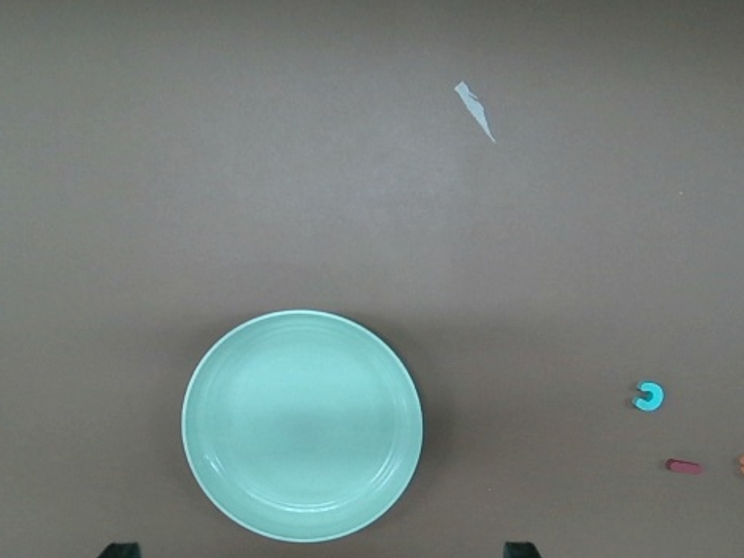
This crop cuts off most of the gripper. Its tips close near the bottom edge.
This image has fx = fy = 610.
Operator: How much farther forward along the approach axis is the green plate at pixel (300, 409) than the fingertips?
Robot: It's 35.2 centimetres.
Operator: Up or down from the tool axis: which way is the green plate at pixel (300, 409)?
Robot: Shift down.
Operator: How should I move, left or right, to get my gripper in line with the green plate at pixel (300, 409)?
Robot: The green plate at pixel (300, 409)? left.
